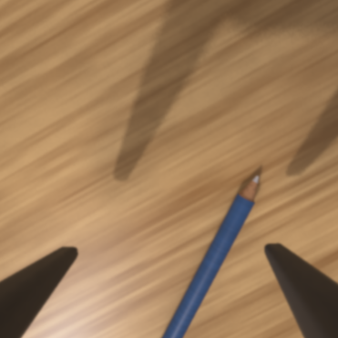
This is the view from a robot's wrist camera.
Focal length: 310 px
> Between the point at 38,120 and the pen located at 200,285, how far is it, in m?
Approximately 0.117 meters.
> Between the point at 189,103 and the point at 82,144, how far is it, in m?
Approximately 0.058 meters.
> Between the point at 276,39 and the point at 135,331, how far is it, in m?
Approximately 0.170 meters.
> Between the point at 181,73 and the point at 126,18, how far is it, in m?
Approximately 0.037 meters.
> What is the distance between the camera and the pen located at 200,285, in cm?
Roughly 15.7 centimeters from the viewpoint.
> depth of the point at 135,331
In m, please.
Maybe 0.173 meters.
